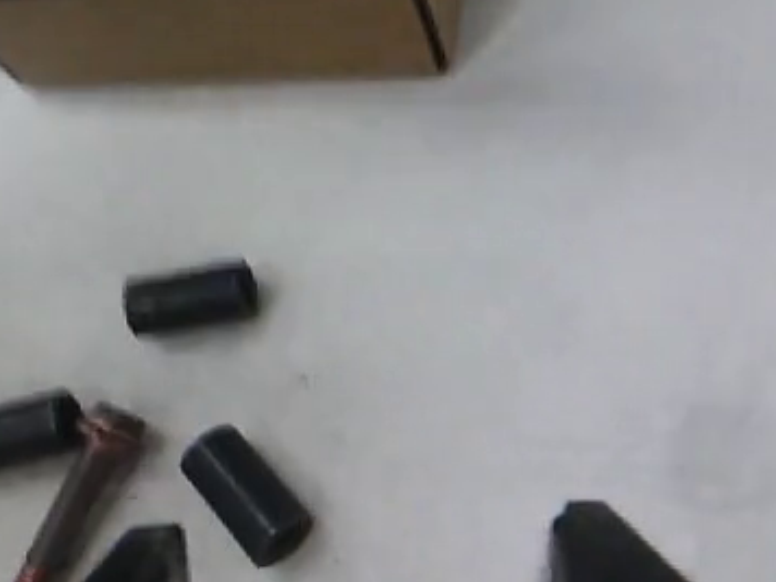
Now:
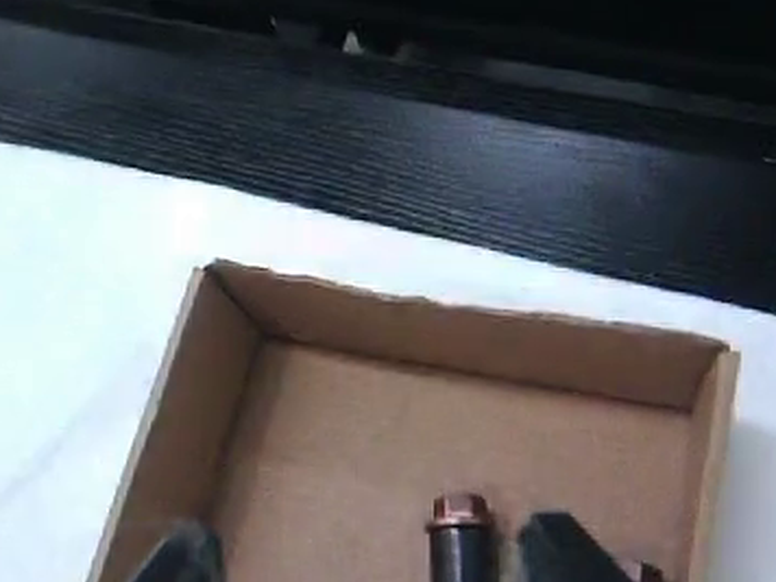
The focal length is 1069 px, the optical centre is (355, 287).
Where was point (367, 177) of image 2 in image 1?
out of view
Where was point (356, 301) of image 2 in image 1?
out of view
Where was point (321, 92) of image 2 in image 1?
out of view
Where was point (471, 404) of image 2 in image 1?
out of view
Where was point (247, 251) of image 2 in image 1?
out of view
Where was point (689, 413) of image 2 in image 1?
out of view
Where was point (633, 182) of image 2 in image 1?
out of view
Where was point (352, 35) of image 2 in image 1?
out of view
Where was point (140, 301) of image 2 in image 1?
out of view
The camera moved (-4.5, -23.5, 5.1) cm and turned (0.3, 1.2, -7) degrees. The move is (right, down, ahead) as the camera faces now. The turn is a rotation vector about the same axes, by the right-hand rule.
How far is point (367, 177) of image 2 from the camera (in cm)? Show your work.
Match in image 1: out of view, so can't triangulate
Depth ≈ 38.4 cm
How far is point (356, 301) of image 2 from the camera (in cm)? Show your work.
Match in image 1: out of view, so can't triangulate
Depth ≈ 31.2 cm
